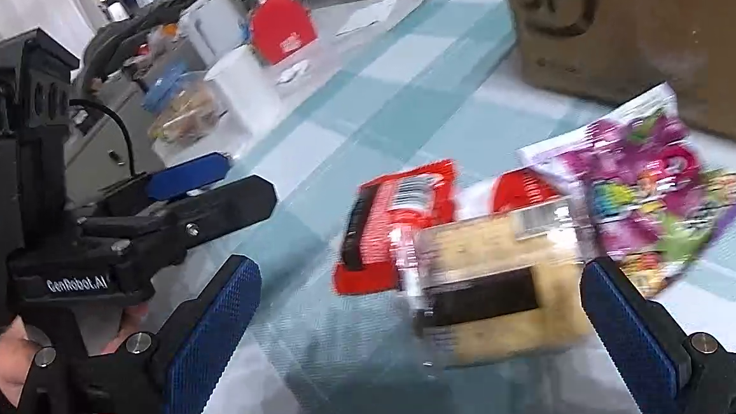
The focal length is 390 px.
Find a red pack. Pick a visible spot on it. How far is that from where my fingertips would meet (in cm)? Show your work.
Where the fingertips would meet: pixel (423, 260), depth ≈ 12.9 cm
Red pack: pixel (408, 201), depth ≈ 21.9 cm
Forward = object depth − fingertip depth = 21.9 − 12.9 = 9.0 cm
Right of the fingertips ≈ -0.8 cm
Down from the fingertips ≈ -0.9 cm
Distance = √(forward² + right² + down²) = √(9.0² + (-0.8)² + (-0.9)²) = 9.1 cm
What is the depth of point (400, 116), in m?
0.344
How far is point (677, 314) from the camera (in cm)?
14.0
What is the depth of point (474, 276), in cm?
15.4
